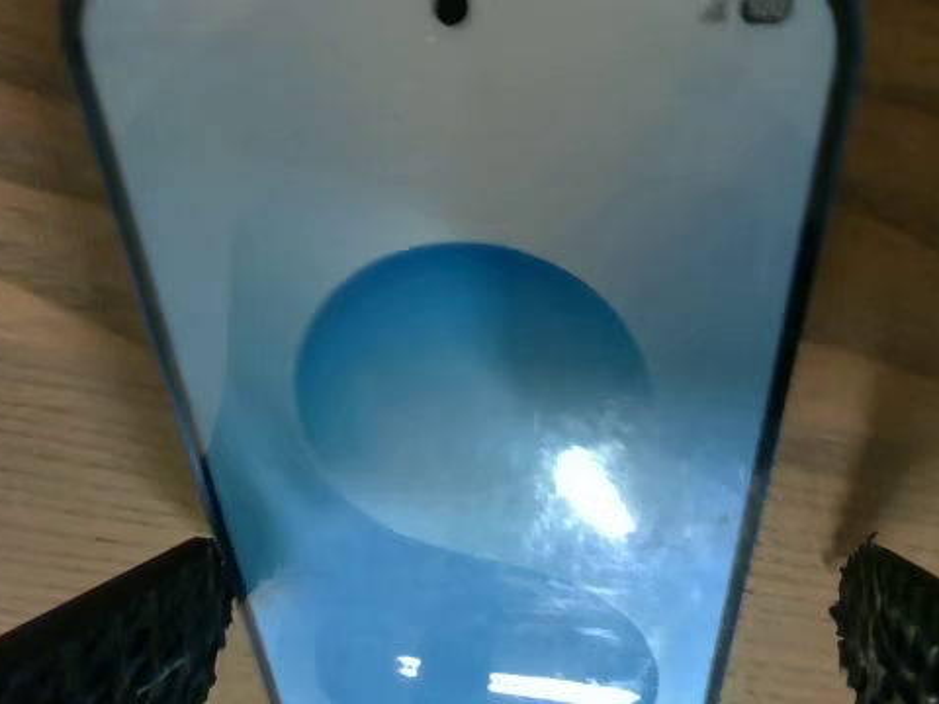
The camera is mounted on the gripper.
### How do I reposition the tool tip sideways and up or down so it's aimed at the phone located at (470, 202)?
left: 0.6 cm, then up: 5.7 cm

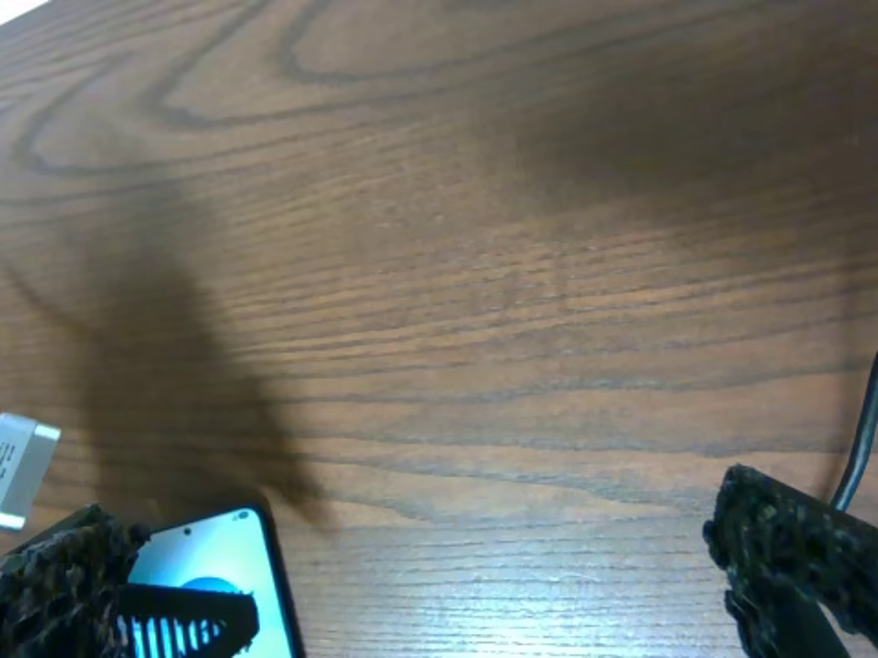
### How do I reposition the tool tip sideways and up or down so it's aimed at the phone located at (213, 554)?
left: 9.2 cm, then down: 15.7 cm

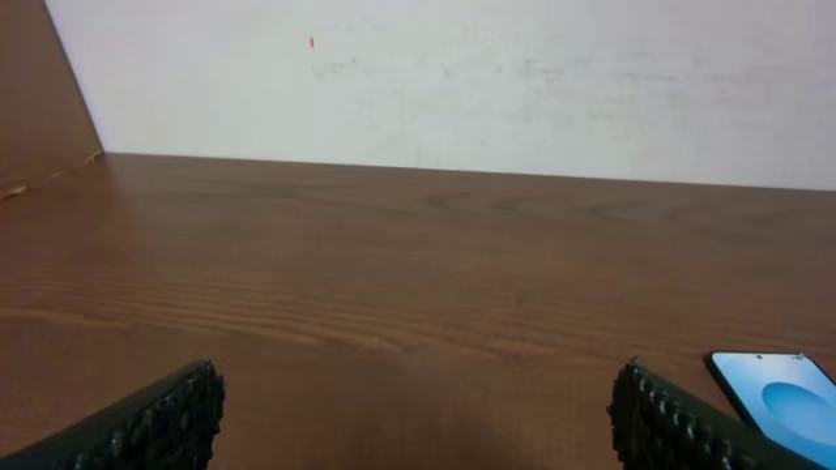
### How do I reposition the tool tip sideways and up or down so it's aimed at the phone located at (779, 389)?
right: 24.6 cm, then down: 15.0 cm

